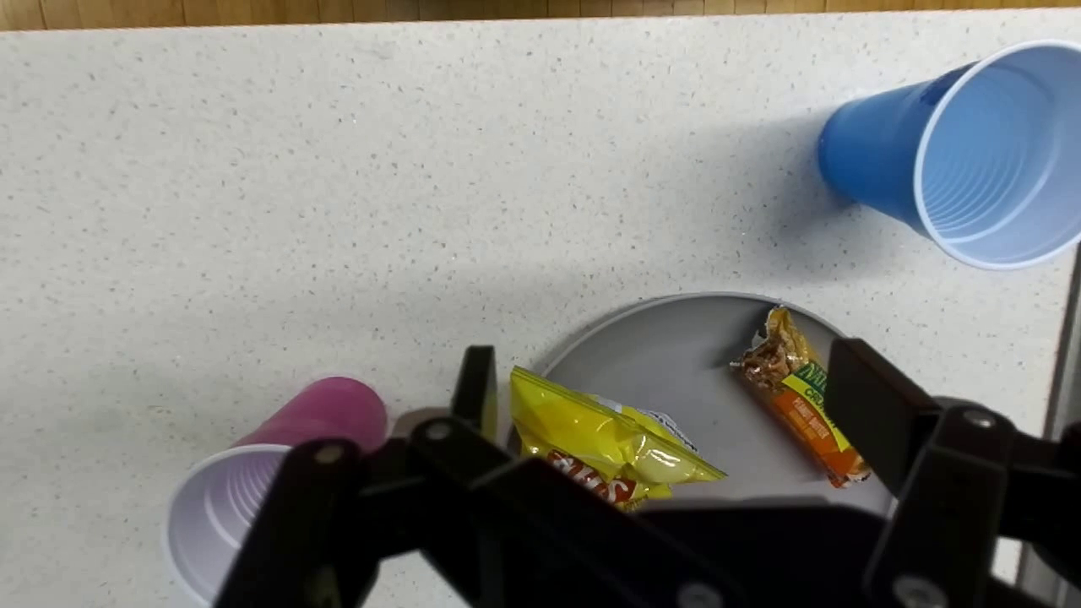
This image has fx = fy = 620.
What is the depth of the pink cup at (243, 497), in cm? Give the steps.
Real size ≈ 12.8 cm
Edges: (171, 565), (364, 384)
Size in the image = sqrt((364 - 171)^2 + (565 - 384)^2) = 265 px
Depth = focal length * real size / size in the image = 620 * 12.8 / 265 = 29.9 cm
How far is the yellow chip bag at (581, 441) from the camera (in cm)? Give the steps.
Real size ≈ 11.1 cm
Edges: (512, 419), (704, 481)
Size in the image = sqrt((704 - 512)^2 + (481 - 419)^2) = 202 px
Depth = focal length * real size / size in the image = 620 * 11.1 / 202 = 34.1 cm
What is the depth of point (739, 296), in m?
0.364
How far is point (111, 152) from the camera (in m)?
0.331
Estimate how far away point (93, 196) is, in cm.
33.6
